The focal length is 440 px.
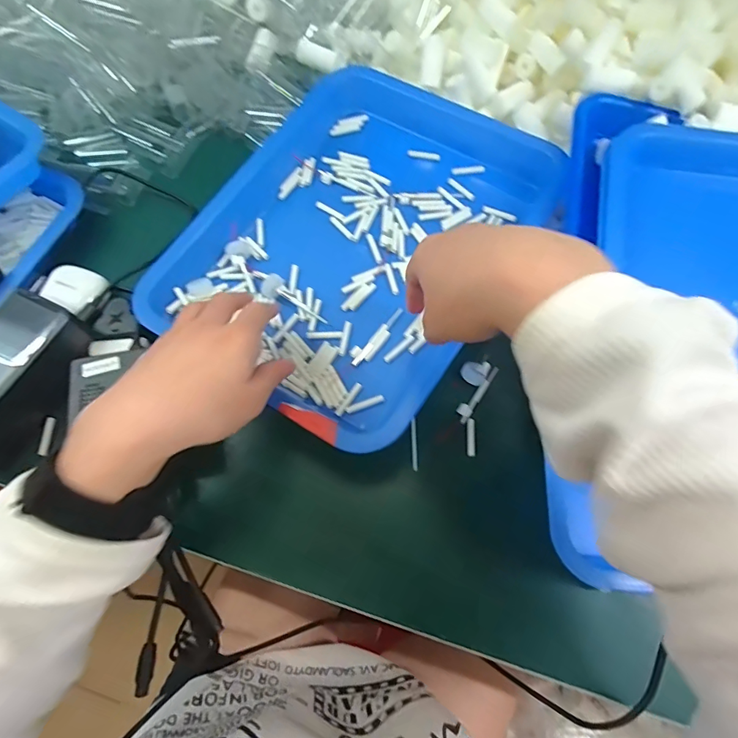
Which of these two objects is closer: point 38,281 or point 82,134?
point 38,281

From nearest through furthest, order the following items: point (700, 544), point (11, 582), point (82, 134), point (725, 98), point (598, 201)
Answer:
point (700, 544), point (11, 582), point (598, 201), point (725, 98), point (82, 134)

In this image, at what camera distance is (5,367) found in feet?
1.120

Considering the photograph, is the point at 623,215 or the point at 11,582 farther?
the point at 623,215

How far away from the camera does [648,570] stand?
0.505ft

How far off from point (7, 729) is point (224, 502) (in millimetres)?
165

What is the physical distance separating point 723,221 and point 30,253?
588 millimetres

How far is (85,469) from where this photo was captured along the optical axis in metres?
0.210

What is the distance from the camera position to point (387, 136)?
46.5 cm

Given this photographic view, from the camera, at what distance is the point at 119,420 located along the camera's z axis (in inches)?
8.57

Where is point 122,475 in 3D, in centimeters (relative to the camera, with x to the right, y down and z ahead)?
(-11.7, 5.2, 21.5)

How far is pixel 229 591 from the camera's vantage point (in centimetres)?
49.7

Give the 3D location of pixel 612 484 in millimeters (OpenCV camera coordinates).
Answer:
(85, 40, 145)

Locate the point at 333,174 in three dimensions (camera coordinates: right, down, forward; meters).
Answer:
(-0.033, -0.187, 0.446)

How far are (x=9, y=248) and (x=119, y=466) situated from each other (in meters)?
0.330

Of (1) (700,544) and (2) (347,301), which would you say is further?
(2) (347,301)

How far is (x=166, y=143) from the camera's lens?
0.477 meters

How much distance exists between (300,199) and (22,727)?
42.9cm

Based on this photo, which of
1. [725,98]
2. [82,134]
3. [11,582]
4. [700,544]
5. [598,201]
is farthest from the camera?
[82,134]

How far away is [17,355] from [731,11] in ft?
2.139

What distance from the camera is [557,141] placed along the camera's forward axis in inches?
16.86

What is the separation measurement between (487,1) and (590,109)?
0.154 m

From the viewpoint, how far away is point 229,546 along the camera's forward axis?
1.124ft
